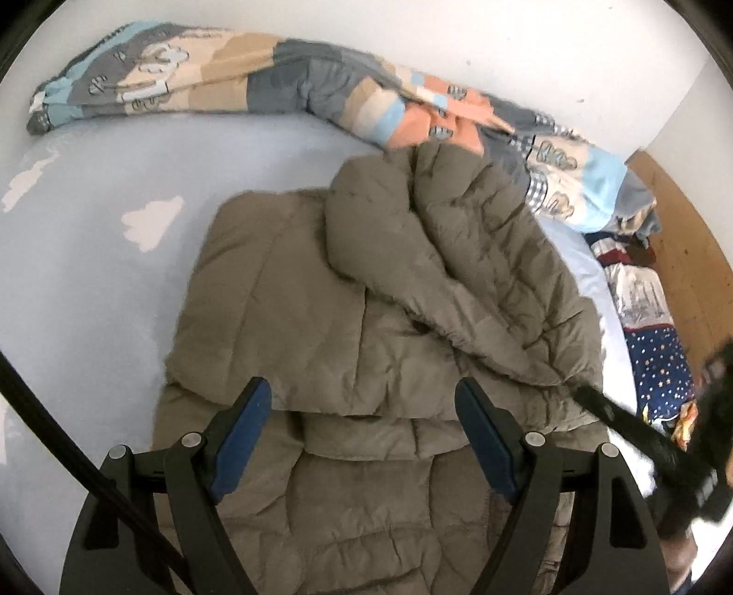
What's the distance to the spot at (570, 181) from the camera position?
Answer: I'd say 47.7 centimetres.
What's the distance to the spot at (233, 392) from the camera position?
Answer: I'd say 14.6 centimetres.
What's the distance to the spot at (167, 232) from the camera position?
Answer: I'd say 24.0 centimetres.
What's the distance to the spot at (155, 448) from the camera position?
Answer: I'd say 12.4 centimetres.
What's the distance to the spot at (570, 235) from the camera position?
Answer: I'd say 58.6 centimetres.
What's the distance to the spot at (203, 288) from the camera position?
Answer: I'd say 17.0 centimetres.
